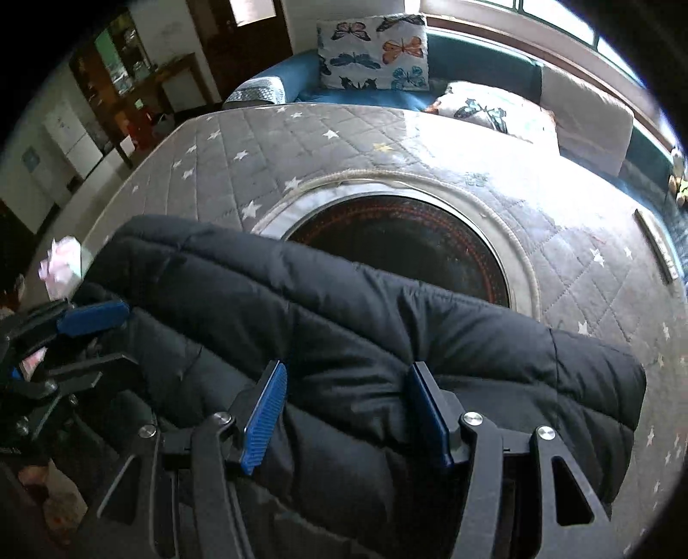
1. Is there a black puffer jacket in this image?
Yes
2. Point to a star-quilted table, then give the depth in cm. Not visible? Then just say "missing".
(266, 142), 37.6 cm
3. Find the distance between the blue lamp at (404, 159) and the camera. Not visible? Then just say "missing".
missing
4. I'd like to know the distance between the spot at (179, 154) and the spot at (280, 311).
Approximately 52.0 cm
